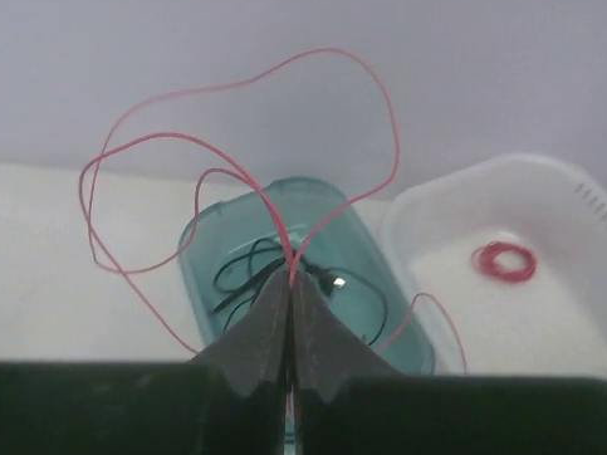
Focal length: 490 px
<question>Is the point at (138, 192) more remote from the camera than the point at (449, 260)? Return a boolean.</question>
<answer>True</answer>
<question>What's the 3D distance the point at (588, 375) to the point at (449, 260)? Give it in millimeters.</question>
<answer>229 mm</answer>
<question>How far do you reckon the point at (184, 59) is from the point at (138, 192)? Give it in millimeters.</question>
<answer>291 mm</answer>
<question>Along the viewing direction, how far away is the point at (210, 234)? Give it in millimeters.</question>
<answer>710 mm</answer>
